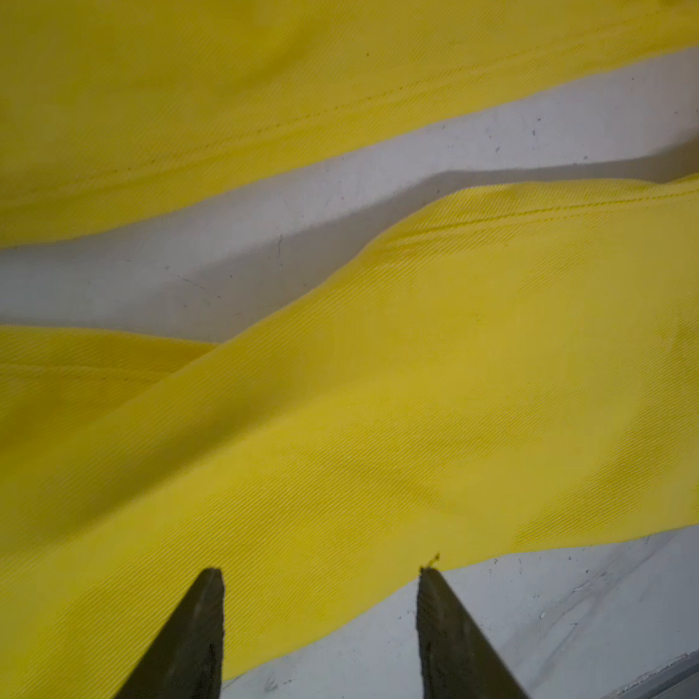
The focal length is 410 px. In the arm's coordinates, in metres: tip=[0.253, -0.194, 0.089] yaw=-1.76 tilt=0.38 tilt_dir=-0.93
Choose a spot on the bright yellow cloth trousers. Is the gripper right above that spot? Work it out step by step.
Bright yellow cloth trousers: at (402, 399)
Where the gripper would land: (252, 468)
Offset right in the picture ≈ 0.060 m
Offset up in the picture ≈ 0.020 m
Picture right, in the arm's axes = (cos(yaw), sin(yaw)) = (cos(-1.76), sin(-1.76)) = (-0.188, -0.982)
Picture up, in the arm's axes = (-sin(yaw), cos(yaw)) = (0.982, -0.188)
Move = offset right × picture right + offset up × picture up = 0.060 × (-0.188, -0.982) + 0.020 × (0.982, -0.188) = (0.008, -0.063) m
Goal = tip + move = (0.253, -0.194) + (0.008, -0.063) = (0.261, -0.257) m
Length of the move = √(0.008² + (-0.063)²) = 0.064 m
Lined up (within 0.02 m)? 0.064 ≥ 0.02, so no
